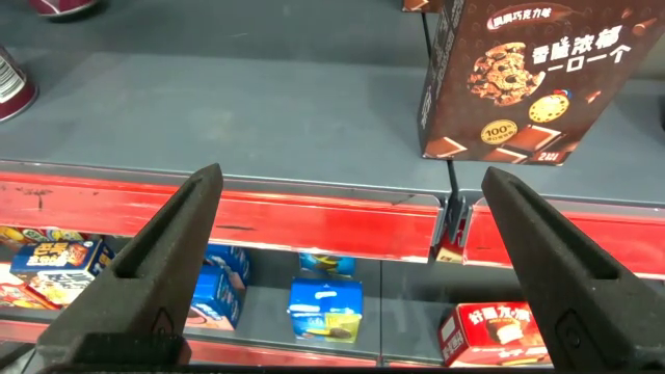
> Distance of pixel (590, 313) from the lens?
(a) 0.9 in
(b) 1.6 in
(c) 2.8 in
c
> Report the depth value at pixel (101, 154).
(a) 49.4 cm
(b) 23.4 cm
b
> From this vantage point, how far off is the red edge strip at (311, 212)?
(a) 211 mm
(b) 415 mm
a
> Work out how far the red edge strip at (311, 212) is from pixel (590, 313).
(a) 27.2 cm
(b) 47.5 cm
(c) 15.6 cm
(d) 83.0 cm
c
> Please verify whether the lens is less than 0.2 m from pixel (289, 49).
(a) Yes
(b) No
b
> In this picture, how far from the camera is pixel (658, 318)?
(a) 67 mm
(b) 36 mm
a
